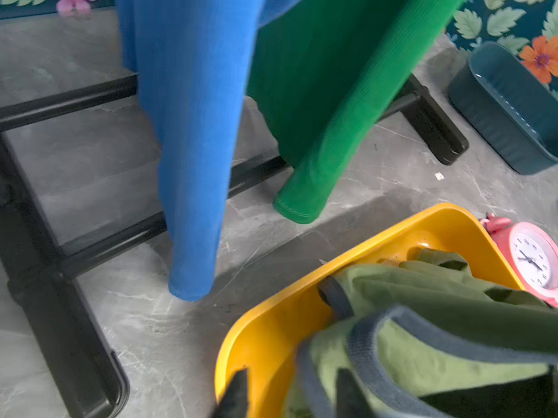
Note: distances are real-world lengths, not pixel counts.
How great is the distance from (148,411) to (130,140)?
0.861ft

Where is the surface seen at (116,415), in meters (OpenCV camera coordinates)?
(-0.134, 0.162, 0.264)

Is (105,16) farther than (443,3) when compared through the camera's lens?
Yes

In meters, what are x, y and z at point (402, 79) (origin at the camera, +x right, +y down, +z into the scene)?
(0.077, -0.075, 0.187)

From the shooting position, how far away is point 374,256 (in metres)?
0.368

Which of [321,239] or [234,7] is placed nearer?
[234,7]

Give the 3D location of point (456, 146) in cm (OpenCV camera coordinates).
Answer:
(29.3, -9.6, 48.7)

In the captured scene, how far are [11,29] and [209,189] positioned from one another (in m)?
0.414

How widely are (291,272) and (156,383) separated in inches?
6.45

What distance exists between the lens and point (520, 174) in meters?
0.560

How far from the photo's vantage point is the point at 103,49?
1.363 feet

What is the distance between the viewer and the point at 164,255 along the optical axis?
325 millimetres

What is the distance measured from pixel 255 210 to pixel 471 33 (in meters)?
0.716

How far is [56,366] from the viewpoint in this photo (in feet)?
0.780

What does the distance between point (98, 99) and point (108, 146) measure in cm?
5.2

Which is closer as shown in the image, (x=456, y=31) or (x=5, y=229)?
(x=5, y=229)

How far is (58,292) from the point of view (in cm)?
26.6

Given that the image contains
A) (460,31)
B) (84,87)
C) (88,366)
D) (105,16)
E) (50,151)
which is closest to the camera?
(88,366)

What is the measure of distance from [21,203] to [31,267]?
6.3cm

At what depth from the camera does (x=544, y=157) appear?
1.664 feet

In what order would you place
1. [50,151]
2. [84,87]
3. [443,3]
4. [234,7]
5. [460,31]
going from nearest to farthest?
[234,7]
[443,3]
[50,151]
[84,87]
[460,31]

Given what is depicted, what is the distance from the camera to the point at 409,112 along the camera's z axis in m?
0.526

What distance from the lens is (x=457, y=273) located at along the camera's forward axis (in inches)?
13.95
